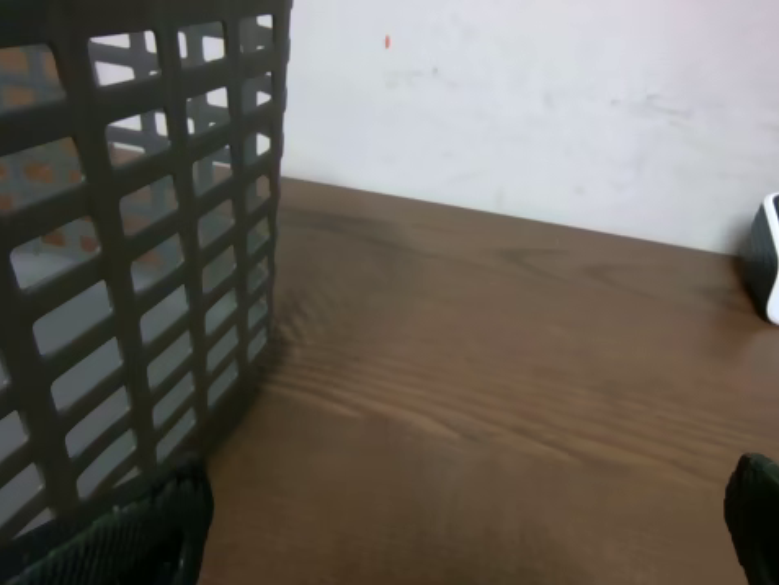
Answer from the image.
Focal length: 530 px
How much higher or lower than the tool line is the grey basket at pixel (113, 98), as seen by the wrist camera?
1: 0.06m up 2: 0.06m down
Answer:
1
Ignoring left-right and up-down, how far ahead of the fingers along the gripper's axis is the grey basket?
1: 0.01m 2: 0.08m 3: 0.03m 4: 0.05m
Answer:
2
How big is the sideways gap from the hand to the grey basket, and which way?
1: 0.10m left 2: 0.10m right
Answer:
1
